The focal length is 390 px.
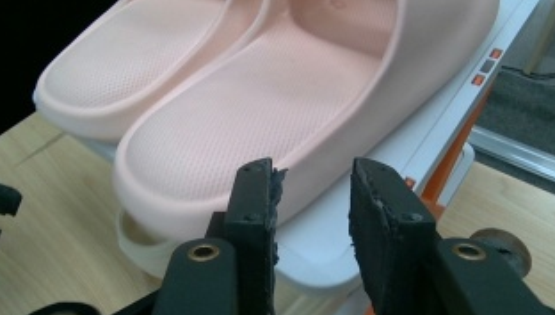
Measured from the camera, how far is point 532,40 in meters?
1.46

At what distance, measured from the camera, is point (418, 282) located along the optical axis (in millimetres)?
75

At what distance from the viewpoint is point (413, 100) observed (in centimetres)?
18.6

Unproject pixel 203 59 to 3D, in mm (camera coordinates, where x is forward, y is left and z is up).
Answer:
(218, 41, 54)

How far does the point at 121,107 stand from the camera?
0.642 ft

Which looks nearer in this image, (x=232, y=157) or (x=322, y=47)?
(x=232, y=157)

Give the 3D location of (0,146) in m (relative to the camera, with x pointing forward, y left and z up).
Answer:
(0.485, 0.346, 0.013)

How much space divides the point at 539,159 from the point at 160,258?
3.948 feet

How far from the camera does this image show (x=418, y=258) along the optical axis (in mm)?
74

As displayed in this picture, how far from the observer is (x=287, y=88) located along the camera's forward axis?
0.647 feet

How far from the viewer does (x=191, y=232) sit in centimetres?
15.6

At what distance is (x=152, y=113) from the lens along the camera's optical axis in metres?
0.19

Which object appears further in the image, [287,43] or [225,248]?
[287,43]

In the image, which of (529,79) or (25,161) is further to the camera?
(529,79)

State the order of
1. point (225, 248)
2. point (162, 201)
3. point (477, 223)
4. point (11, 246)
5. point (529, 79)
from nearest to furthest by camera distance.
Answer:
point (225, 248)
point (162, 201)
point (477, 223)
point (11, 246)
point (529, 79)

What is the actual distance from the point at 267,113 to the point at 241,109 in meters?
0.01

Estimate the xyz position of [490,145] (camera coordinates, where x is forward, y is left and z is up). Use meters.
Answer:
(1.182, -0.656, 0.038)

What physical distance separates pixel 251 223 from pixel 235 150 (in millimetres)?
98

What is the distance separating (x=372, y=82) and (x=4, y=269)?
0.39 m

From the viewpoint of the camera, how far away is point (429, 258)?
72 millimetres

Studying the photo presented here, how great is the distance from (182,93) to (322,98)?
7.1 centimetres

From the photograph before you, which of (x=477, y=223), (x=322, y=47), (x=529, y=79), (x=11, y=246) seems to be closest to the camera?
(x=322, y=47)

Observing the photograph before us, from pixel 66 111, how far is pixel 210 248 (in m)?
0.16
